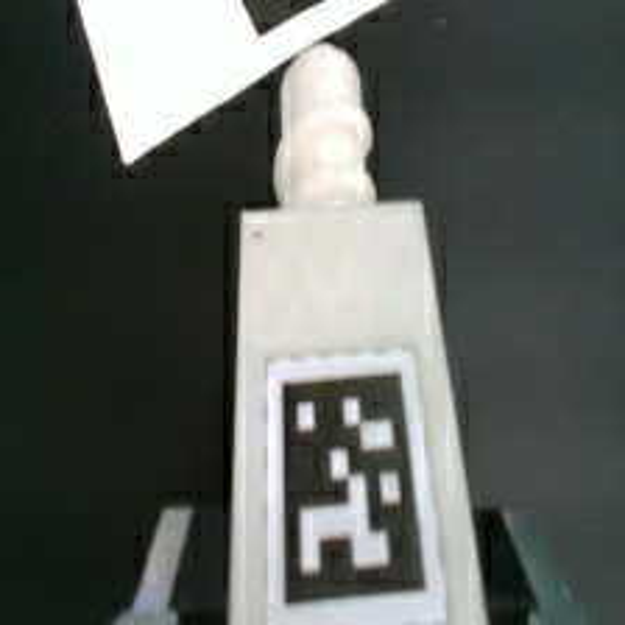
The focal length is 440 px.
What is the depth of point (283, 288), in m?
0.08
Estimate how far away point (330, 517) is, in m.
0.06
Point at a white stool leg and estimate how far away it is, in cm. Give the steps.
Position in the image: (341, 364)
Edges: (238, 334), (442, 334)
Apparent span = 442 − 238 = 204 px
Actual span ≈ 3.4 cm
Distance = focal length × actual span ÷ apparent span = 440 × 3.4 ÷ 204 = 7.3 cm
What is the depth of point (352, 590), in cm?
6.0
